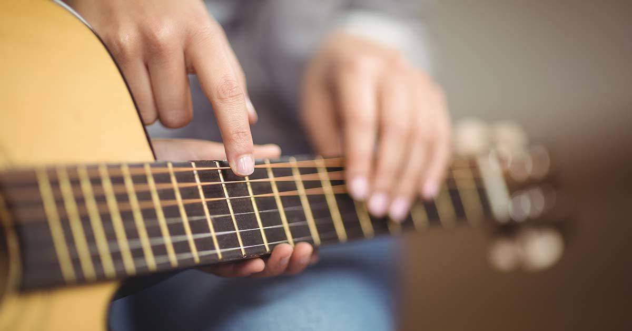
Please tell me the depth of the fret wire at <76, 224> as seen from the camera. Answer in inches.

Around 10.1 inches.

Give me a length estimate for the fret wire at <76, 224>. Answer in inches.

Around 2.1 inches.

